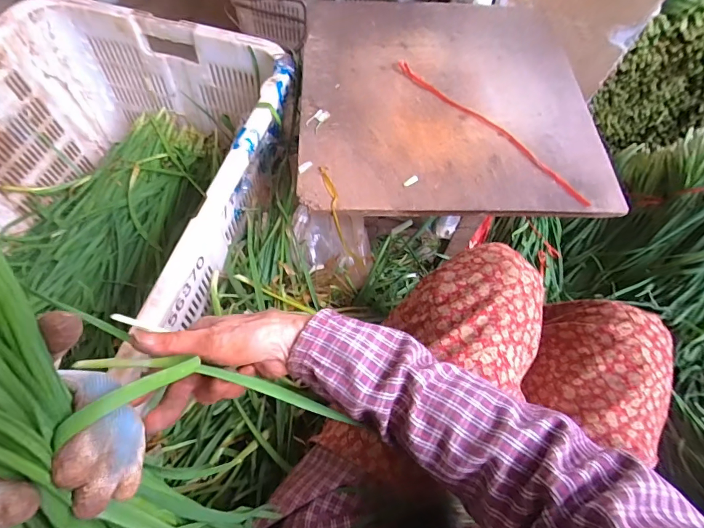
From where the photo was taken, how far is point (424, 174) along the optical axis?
1.628ft

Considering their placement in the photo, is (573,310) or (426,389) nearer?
(426,389)

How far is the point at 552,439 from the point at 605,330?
0.274 metres

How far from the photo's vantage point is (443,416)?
272 mm

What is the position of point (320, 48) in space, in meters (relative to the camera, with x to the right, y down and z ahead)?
(-0.049, -0.338, 0.595)

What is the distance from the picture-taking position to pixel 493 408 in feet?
0.896

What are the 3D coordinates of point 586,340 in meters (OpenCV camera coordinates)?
(0.290, 0.094, 0.471)

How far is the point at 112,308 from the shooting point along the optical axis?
1.910 feet

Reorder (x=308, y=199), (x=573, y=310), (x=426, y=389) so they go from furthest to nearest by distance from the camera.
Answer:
(x=573, y=310) > (x=308, y=199) > (x=426, y=389)

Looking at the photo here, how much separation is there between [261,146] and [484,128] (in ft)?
1.082

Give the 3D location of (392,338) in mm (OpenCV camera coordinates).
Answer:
(34, 62, 315)

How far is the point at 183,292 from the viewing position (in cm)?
49.1

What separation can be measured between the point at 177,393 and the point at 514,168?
0.470m

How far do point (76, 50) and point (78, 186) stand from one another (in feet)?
0.798

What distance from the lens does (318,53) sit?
1.938 feet

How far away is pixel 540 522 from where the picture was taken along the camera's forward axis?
229 millimetres

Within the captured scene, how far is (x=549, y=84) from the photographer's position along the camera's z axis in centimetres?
56.5

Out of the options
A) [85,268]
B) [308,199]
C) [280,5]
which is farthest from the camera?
[280,5]

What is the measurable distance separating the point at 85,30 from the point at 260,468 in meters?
0.782

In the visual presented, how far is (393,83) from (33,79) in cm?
61.6

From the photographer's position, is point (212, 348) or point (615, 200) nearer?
point (212, 348)

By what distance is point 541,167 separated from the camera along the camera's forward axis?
0.504m

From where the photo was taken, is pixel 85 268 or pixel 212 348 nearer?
pixel 212 348
